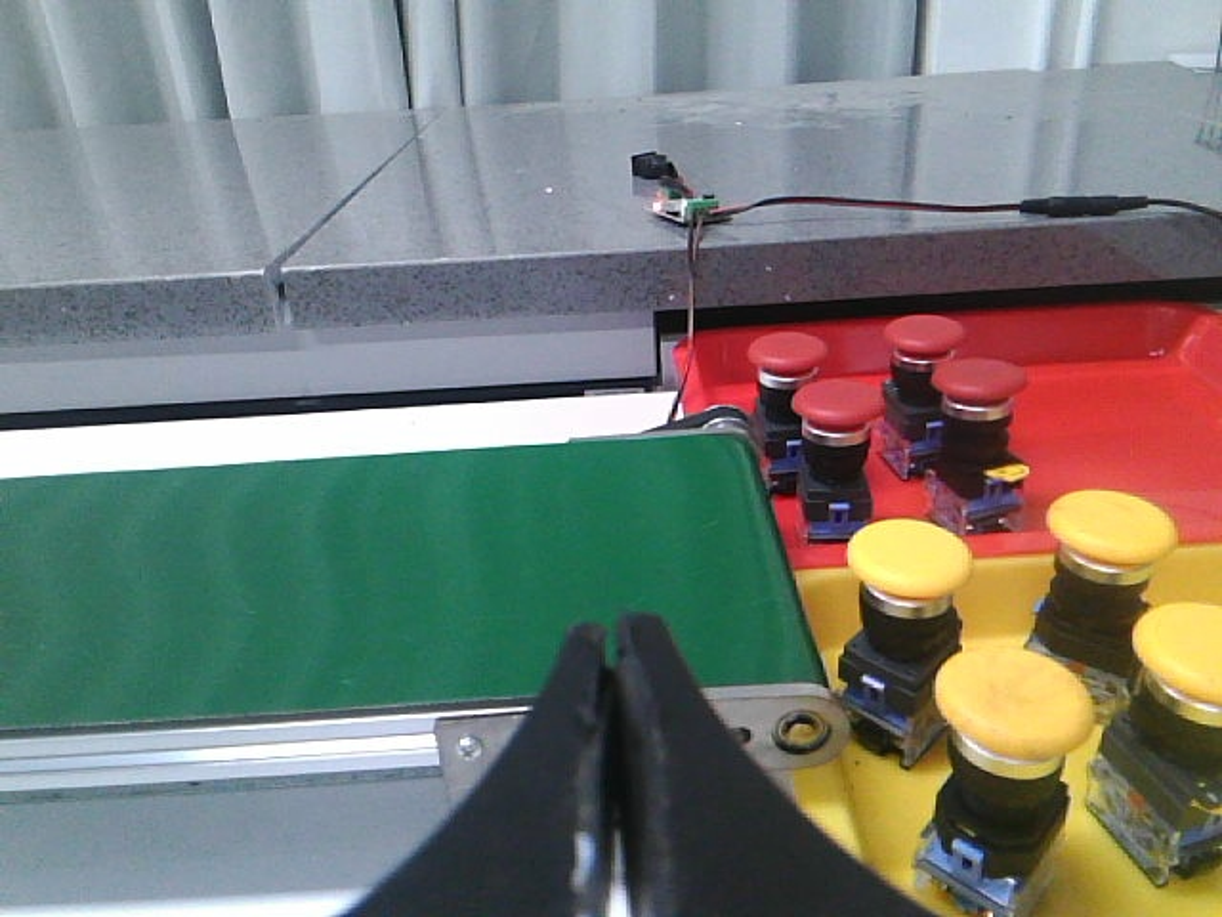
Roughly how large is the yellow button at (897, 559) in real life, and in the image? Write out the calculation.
True size ≈ 3.6 cm
Edge pixels: (848, 559), (970, 559)
Apparent size = 970 - 848 = 122 px
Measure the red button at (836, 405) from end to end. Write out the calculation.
True size ≈ 3.6 cm
Edge pixels: (793, 405), (883, 405)
Apparent size = 883 - 793 = 90 px
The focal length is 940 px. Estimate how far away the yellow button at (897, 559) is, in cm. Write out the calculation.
Distance = focal length · true size / apparent size = 940 · 3.6 / 122 = 27.7 cm
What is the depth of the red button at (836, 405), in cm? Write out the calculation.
Distance = focal length · true size / apparent size = 940 · 3.6 / 90 = 37.6 cm
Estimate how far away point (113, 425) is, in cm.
61.4
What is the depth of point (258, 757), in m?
0.264
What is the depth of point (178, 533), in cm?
35.0
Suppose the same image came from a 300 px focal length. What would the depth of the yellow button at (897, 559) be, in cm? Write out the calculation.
Distance = focal length · true size / apparent size = 300 · 3.6 / 122 = 8.9 cm
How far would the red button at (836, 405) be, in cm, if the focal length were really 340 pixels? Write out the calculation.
Distance = focal length · true size / apparent size = 340 · 3.6 / 90 = 13.6 cm
